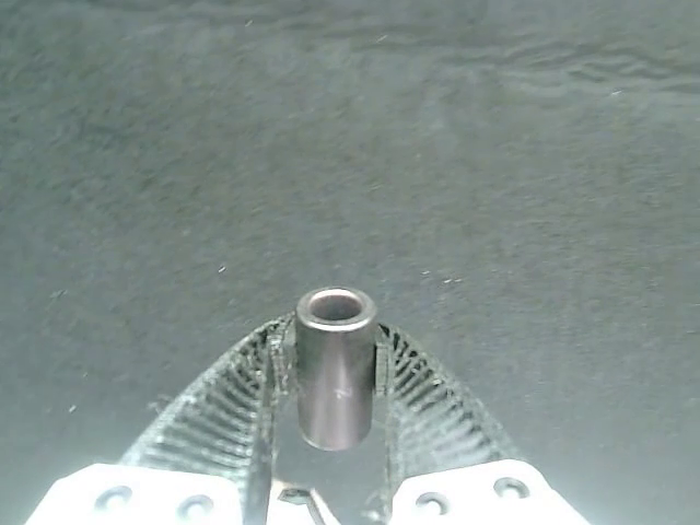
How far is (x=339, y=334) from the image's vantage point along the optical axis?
11.4 centimetres

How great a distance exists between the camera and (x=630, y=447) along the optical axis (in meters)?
0.268

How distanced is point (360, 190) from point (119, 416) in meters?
0.156

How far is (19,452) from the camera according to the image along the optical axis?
232 millimetres

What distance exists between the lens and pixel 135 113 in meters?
0.225

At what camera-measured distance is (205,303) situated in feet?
0.772

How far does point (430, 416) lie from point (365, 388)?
0.031 meters

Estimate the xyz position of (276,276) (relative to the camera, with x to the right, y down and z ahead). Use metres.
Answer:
(-0.034, 0.010, 0.238)

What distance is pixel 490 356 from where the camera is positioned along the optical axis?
0.831 ft

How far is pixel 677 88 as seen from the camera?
25.2 cm

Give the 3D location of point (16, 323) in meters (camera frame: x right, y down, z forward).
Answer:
(-0.150, 0.031, 0.227)

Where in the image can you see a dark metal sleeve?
(337,366)

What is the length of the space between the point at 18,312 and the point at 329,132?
0.165 metres

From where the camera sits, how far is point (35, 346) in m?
0.229

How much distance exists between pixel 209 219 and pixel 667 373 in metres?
0.250
